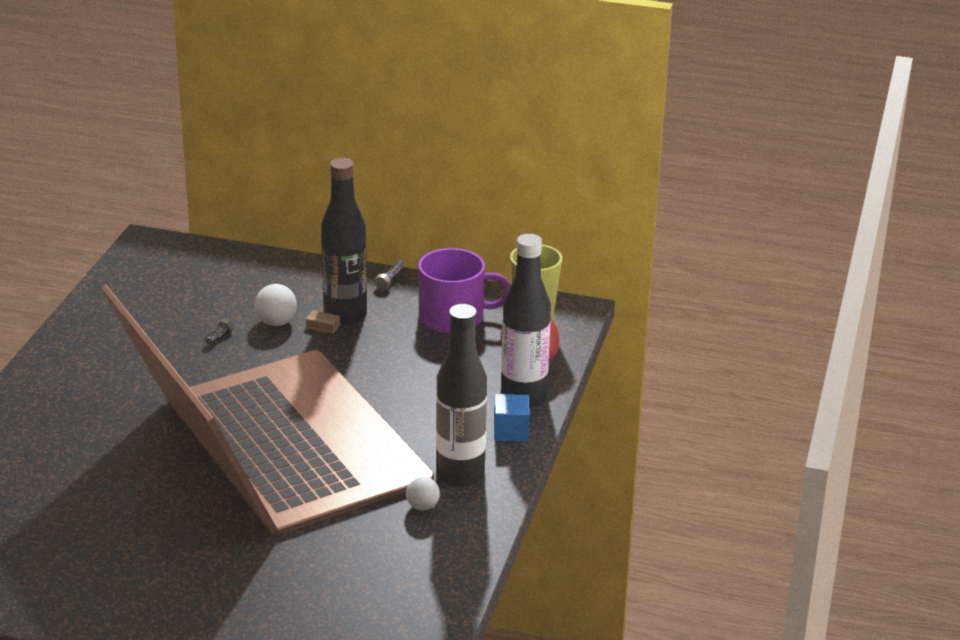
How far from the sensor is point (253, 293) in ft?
8.835

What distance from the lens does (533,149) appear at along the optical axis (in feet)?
9.421

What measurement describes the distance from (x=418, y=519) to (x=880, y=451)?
1.799m

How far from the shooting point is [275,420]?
2.415m

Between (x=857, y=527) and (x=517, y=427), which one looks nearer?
(x=517, y=427)

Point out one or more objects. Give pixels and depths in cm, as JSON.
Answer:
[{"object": "bottle", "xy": [526, 327], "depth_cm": 240.4}, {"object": "block", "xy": [511, 418], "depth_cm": 238.8}]

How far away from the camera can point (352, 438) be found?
2.387 metres

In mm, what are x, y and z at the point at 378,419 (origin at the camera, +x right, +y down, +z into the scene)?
(-127, 125, 2422)

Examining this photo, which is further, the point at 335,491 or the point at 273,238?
the point at 273,238

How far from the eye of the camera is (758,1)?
5755mm

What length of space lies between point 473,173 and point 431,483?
2.529ft

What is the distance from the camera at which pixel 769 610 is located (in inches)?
135.33

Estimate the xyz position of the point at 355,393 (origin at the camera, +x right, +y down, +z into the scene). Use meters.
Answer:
(-0.159, 0.094, 2.470)

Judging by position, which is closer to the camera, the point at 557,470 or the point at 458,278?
the point at 458,278

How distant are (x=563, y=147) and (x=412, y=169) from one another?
24.5cm

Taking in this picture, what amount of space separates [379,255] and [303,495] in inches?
32.26

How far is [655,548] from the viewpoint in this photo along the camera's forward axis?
357.8 cm

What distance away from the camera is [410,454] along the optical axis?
2.361 meters
